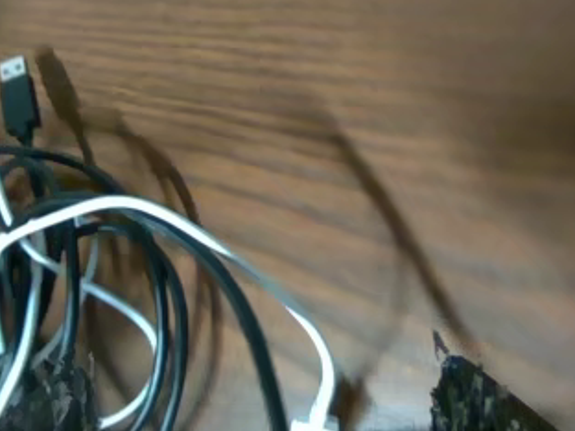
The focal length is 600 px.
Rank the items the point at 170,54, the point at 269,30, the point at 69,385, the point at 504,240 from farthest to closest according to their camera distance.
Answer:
the point at 170,54 → the point at 269,30 → the point at 504,240 → the point at 69,385

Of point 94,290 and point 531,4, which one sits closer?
point 531,4

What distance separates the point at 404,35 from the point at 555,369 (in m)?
0.11

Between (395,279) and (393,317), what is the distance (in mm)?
12

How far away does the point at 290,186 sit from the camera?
21.2 cm

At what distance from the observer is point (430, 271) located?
0.19 meters

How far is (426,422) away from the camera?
184 millimetres

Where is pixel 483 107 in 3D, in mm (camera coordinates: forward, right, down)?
(184, 59, -33)

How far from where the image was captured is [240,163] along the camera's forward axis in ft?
0.73

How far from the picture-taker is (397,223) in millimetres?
193

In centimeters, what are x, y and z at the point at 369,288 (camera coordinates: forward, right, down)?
(19.6, 2.6, 2.3)

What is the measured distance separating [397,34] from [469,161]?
50 millimetres

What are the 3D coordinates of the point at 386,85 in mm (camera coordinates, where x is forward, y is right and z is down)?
(199, 32, -43)

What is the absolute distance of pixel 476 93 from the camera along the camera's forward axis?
18.6 centimetres

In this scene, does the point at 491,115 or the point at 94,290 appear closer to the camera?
the point at 491,115

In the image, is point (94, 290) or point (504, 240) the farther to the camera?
point (94, 290)

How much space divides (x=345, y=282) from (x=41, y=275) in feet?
0.41

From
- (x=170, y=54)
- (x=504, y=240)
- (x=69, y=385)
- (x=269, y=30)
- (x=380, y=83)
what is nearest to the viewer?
(x=69, y=385)

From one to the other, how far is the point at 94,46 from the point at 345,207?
0.14 meters

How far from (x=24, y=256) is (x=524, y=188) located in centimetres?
19.4

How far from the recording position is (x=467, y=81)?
0.19 m

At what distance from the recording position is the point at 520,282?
0.18 metres

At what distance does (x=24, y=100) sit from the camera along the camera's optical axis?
0.26 metres
